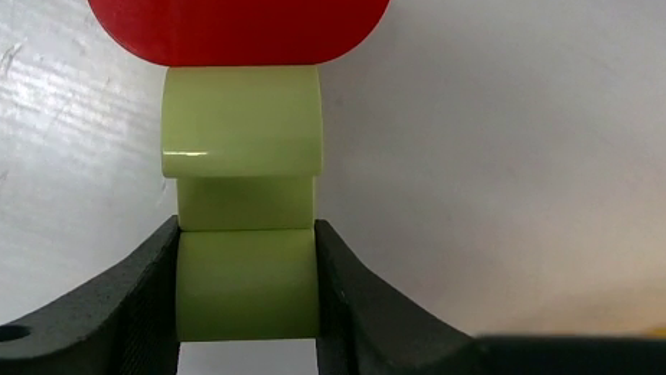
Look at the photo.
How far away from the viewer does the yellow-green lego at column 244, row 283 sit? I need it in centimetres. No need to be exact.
That's 12cm.

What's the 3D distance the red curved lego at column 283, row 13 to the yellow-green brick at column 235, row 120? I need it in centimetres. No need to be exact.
Looks like 2cm.

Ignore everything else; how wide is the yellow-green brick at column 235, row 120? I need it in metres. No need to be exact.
0.02m

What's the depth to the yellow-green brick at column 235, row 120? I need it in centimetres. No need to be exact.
It's about 11cm away.

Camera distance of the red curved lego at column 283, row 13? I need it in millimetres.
It's 113mm away.

